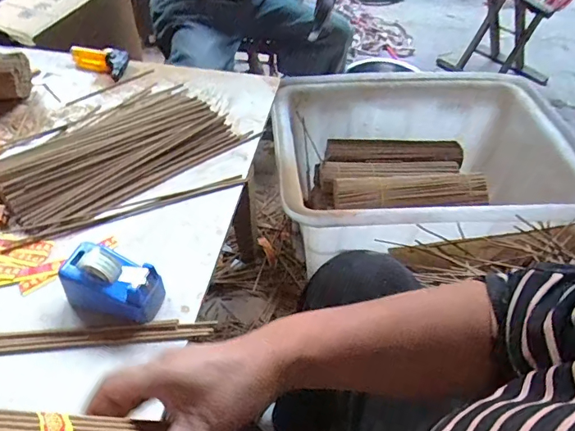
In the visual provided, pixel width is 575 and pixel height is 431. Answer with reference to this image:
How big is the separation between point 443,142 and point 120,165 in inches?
29.60

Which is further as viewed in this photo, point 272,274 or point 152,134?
point 272,274

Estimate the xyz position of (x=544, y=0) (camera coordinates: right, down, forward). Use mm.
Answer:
(736, -619, 1401)

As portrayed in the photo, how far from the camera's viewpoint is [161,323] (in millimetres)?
479

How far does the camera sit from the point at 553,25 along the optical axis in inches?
65.71

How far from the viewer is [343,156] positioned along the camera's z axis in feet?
3.505

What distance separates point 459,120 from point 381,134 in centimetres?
17.1

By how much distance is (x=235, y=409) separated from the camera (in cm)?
28.6

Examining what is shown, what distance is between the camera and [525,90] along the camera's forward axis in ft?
3.412

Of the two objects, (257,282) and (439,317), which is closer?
(439,317)

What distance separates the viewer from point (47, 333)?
47.3cm

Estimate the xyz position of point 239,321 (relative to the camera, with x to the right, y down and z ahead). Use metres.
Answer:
(-0.100, 0.222, 0.979)

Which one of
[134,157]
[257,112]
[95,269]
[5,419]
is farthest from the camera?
[257,112]

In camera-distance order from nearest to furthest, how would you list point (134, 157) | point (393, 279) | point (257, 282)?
point (393, 279) → point (134, 157) → point (257, 282)

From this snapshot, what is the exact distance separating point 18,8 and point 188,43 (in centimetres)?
37.7

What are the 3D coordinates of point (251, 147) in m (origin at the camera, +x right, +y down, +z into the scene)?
(-0.054, -0.100, 0.693)

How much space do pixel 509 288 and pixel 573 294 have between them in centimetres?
5.6

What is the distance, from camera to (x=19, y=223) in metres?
0.564

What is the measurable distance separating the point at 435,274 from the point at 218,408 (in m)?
0.564

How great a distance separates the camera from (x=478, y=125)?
1071 mm

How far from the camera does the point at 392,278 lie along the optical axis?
1.816ft

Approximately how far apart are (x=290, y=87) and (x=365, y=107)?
170 millimetres

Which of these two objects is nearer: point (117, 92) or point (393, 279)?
point (393, 279)
